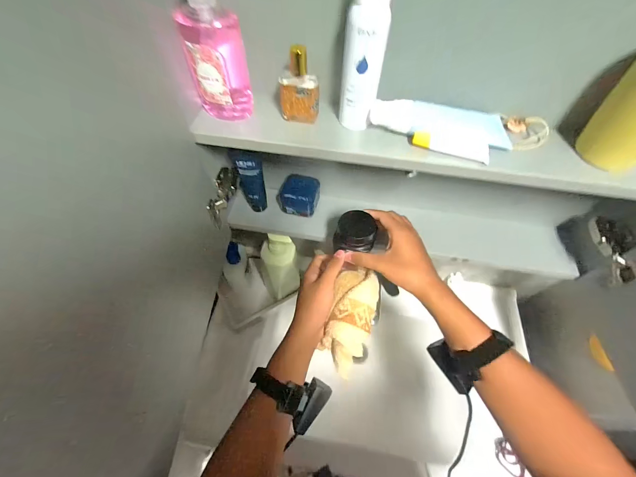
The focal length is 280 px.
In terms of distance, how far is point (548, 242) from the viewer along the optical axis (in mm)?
518

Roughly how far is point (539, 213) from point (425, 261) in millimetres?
290

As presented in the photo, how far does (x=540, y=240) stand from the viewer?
0.523 meters

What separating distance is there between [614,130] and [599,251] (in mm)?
219

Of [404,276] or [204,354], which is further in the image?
[204,354]

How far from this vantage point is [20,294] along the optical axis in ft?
0.717

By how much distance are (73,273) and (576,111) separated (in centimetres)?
59.8

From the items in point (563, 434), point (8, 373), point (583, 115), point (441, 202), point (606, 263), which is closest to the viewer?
point (8, 373)

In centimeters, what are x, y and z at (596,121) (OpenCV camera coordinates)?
(33.1, -14.0, 33.3)

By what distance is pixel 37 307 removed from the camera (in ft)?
0.765

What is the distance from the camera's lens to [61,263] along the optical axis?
25.5cm

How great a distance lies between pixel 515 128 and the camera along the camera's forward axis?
1.221 ft

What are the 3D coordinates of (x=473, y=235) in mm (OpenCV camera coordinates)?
(335, -7, 604)

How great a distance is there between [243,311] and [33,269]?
20.84 inches

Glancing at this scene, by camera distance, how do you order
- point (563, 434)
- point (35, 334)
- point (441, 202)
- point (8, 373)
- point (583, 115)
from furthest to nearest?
point (441, 202)
point (583, 115)
point (563, 434)
point (35, 334)
point (8, 373)

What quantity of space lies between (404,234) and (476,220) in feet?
0.934

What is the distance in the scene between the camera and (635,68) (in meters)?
0.290

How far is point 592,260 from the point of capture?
1.514 ft

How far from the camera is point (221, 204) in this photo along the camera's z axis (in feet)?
1.508

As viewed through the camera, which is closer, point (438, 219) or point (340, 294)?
point (340, 294)

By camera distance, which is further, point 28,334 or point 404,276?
point 404,276

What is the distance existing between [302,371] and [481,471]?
1.714ft

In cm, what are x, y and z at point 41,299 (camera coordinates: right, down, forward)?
(-23.5, 5.2, 23.8)
